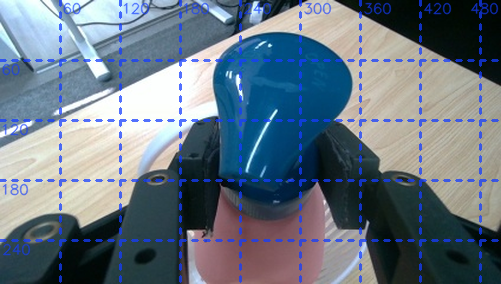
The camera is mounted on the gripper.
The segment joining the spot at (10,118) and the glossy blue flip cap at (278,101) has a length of 154.9cm.
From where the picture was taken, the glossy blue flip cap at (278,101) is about 6.9cm away.
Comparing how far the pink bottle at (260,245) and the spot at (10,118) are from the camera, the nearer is the pink bottle at (260,245).
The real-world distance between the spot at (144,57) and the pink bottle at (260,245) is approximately 150.4cm.
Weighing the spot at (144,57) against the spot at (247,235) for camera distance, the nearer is the spot at (247,235).
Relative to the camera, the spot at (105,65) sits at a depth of 130.2cm.
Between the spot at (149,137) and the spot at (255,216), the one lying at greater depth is the spot at (149,137).
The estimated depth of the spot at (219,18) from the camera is 155.6cm.
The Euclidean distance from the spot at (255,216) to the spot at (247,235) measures 1.0cm.
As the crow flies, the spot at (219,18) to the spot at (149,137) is 147.0cm.
